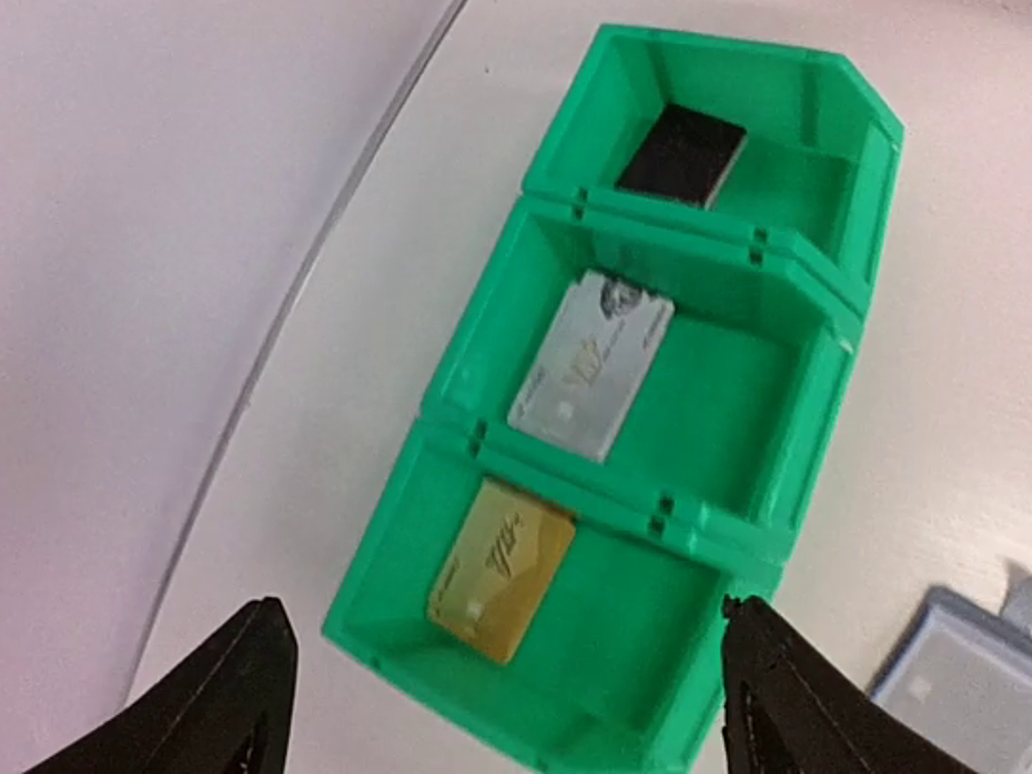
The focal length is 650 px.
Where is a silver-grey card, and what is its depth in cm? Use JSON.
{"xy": [590, 362], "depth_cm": 33.5}
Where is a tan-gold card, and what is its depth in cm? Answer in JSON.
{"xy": [500, 569], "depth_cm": 32.9}
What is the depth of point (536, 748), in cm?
22.5
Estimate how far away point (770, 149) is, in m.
0.364
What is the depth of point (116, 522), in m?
0.389
